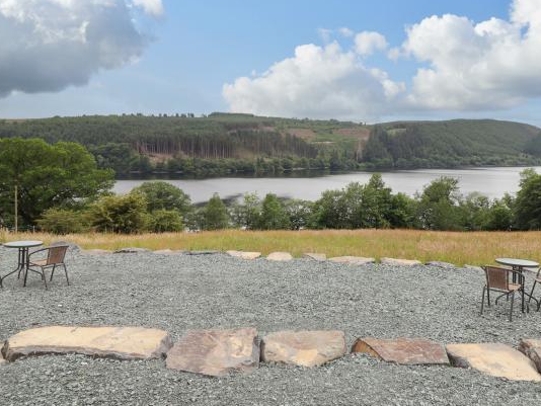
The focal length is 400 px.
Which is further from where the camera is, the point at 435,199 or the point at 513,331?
the point at 435,199

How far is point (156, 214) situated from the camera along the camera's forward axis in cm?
3939

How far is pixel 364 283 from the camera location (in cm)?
817

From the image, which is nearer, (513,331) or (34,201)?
(513,331)

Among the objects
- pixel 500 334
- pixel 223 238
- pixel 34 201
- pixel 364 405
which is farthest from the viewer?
pixel 34 201

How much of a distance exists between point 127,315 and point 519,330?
19.2 feet

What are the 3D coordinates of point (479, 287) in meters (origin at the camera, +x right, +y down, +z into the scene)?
(4.33, 1.74, 8.27)

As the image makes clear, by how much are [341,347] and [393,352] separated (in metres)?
0.59

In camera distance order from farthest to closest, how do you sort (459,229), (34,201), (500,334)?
(459,229)
(34,201)
(500,334)

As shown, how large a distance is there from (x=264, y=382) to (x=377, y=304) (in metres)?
3.39

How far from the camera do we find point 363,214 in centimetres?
5044

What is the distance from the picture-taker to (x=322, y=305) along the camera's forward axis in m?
6.78

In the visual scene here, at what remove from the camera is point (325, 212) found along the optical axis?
53.3m

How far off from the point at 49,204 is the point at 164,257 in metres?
32.1

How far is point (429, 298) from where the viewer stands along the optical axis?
7338 millimetres

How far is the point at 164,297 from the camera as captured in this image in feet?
23.8

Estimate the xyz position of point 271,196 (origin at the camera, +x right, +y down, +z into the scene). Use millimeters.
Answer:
(112, -847, 54311)

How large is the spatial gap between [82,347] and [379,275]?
626 centimetres

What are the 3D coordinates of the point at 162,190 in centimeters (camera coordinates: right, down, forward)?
(-1467, -169, 5513)

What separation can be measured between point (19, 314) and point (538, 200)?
4272 centimetres

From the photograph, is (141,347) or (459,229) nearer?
(141,347)

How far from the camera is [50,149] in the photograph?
126ft

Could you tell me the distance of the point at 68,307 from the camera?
662 cm
